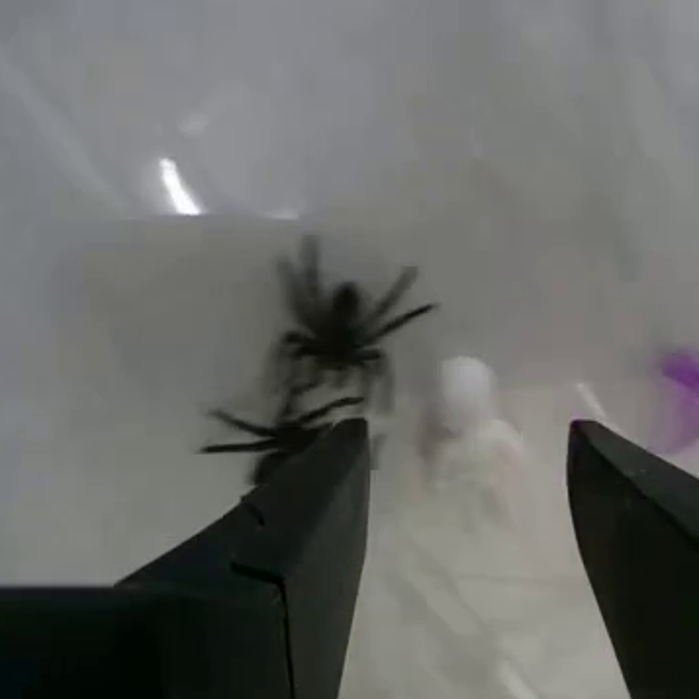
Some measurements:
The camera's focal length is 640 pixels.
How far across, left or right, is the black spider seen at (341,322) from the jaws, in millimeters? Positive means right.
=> -26
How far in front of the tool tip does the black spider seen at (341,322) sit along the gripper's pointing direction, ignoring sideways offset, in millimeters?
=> 19
